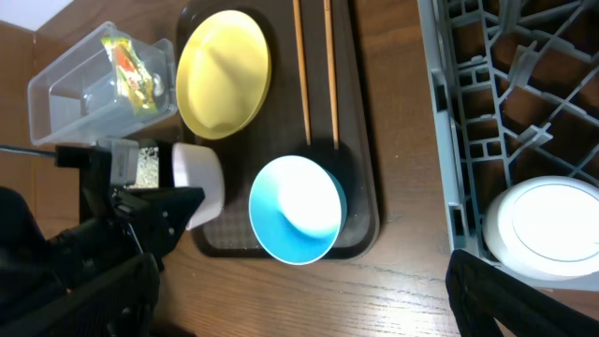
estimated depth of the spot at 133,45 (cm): 48
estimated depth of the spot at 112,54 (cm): 49
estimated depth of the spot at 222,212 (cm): 45
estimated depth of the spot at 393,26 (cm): 33
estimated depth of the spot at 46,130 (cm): 61
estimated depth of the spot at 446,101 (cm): 22
